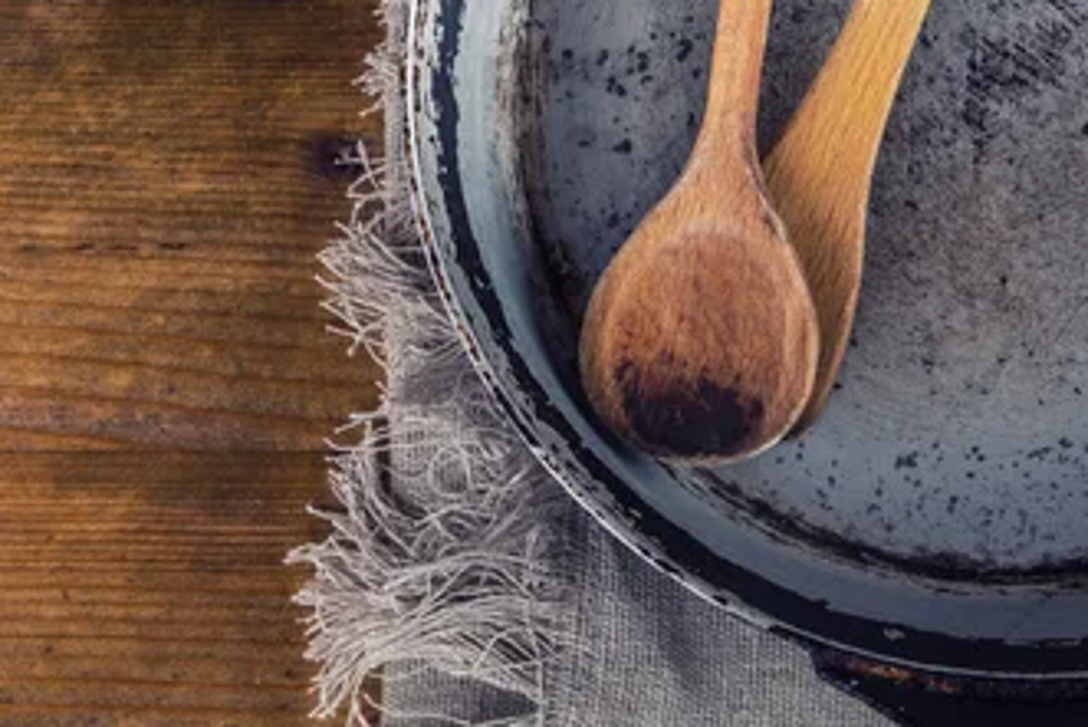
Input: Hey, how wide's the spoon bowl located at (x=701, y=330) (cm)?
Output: Roughly 5.8 cm
